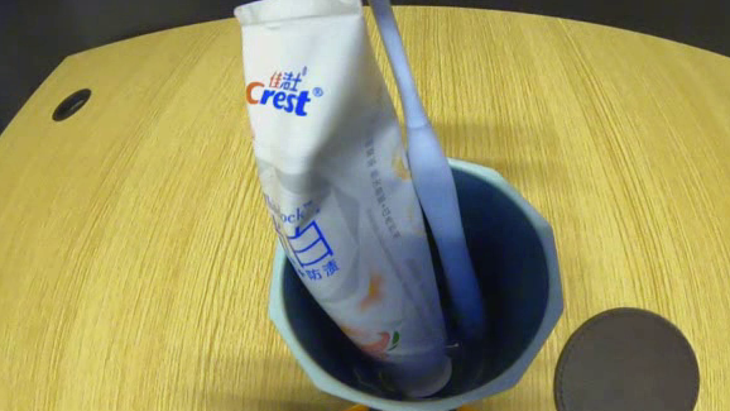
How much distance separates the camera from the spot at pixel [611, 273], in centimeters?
21.3 centimeters.
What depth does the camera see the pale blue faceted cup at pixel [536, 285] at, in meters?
0.121 meters.
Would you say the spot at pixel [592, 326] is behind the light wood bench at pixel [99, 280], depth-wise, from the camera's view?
No.
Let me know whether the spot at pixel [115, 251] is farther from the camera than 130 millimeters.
Yes.
